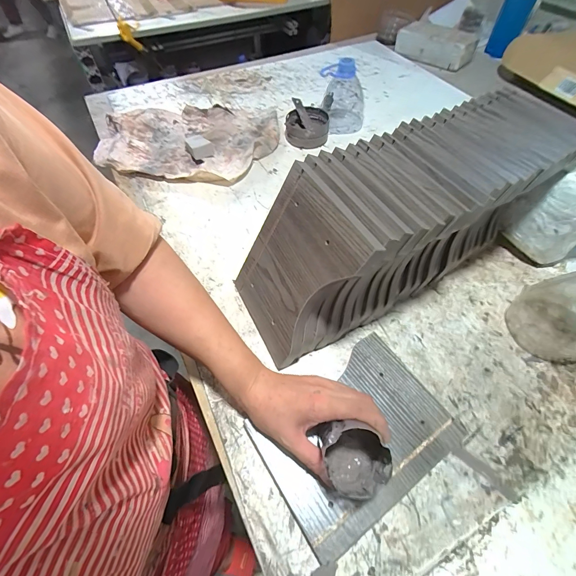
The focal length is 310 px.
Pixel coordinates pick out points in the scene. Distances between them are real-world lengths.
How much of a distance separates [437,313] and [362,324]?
11.1 centimetres

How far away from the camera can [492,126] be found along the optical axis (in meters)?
0.382

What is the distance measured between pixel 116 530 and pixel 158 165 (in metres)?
0.603

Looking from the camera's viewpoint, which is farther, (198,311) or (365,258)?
(198,311)

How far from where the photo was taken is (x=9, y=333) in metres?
0.138

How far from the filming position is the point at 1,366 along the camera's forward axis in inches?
5.37

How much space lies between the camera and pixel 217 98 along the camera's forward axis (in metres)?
0.808

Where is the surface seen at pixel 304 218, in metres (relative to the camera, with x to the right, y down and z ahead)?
(0.017, -0.074, 0.327)

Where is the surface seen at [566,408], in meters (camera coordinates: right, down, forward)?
(0.325, 0.141, 0.360)

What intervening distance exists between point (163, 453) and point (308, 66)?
1.039 metres

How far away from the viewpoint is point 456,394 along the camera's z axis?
0.368 m

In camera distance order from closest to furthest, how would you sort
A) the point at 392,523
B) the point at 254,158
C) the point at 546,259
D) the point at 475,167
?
the point at 392,523
the point at 475,167
the point at 546,259
the point at 254,158

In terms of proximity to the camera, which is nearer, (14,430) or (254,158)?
(14,430)

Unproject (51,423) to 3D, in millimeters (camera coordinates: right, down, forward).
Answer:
(-92, 53, 121)

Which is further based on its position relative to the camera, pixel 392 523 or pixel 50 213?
pixel 392 523

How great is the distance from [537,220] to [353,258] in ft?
1.126

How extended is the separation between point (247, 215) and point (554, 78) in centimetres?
77.5

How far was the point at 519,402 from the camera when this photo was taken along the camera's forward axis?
1.190ft

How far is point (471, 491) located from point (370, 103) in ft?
2.731

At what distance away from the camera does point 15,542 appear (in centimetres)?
11.8

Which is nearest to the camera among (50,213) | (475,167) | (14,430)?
(14,430)

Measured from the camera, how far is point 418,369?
38.4 cm

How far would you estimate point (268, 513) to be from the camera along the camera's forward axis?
299mm
